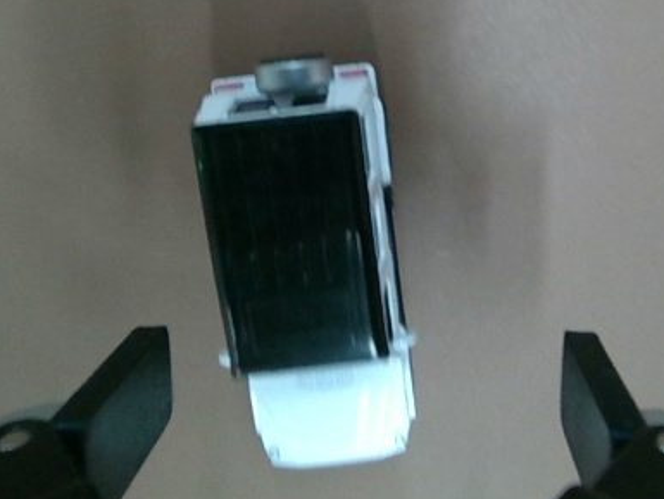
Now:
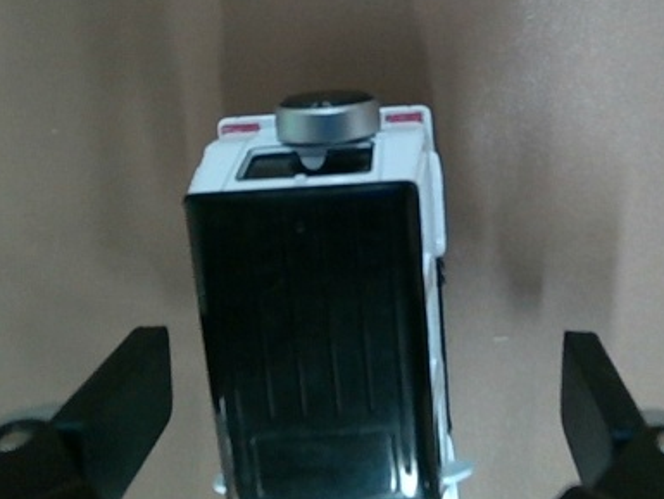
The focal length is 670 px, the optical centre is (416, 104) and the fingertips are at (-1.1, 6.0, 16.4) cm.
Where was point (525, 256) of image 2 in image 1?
[461, 189]
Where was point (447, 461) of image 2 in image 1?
[398, 332]
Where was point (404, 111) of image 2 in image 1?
[353, 69]
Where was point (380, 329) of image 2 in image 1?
[336, 221]
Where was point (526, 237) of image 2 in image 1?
[461, 174]
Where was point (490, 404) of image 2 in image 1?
[438, 308]
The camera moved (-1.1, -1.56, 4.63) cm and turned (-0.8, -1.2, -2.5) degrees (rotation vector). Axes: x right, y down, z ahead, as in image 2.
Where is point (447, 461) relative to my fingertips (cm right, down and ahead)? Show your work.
Match in image 1: (398, 332)
Lens distortion: small
Without the rotation = (398, 332) rotated by (0.8, 1.2, 2.5) degrees = (402, 321)
Parallax in y = 321 - 461 = -140 px
Pixels from centre = 321 - 104 = 217 px
Depth = (focal length × move down - pixels from centre × move ahead) / parallax = (670 × (-1.56) - 217 × 4.63) / (-140) = (-1045.2 - 1004.71) / (-140) = -2049.91 / (-140) = 14.6 cm
Right of the camera = (x - centre x) × depth / focal length = (447 - 416) × 14.6 / 670 = 0.7 cm
Down from the camera = (y - centre y) × depth / focal length = (461 - 104) × 14.6 / 670 = 7.8 cm
From the fingertips = (right, down, depth) - fingertips = (0.7, 7.8, 14.6) - (-1.1, 6.0, 16.4) = (1.8, 1.8, -1.8) cm
Between the fingers? maybe
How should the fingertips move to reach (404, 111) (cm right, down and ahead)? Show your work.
Match in image 1: (353, 69)
Lens distortion: small
Without the rotation = (353, 69) rotated by (0.8, 1.2, 2.5) degrees = (369, 57)
Parallax in y = 57 - 111 = -54 px
Pixels from centre = 57 - 104 = -47 px
Depth = (focal length × move down - pixels from centre × move ahead) / parallax = (670 × (-1.56) - (-47) × 4.63) / (-54) = (-1045.2 - (-217.61)) / (-54) = -827.59 / (-54) = 15.3 cm
Right of the camera = (x - centre x) × depth / focal length = (404 - 416) × 15.3 / 670 = -0.3 cm
Down from the camera = (y - centre y) × depth / focal length = (111 - 104) × 15.3 / 670 = 0.2 cm
From the fingertips = (right, down, depth) - fingertips = (-0.3, 0.2, 15.3) - (-1.1, 6.0, 16.4) = (0.8, -5.8, -1.1) cm
Between the fingers? no
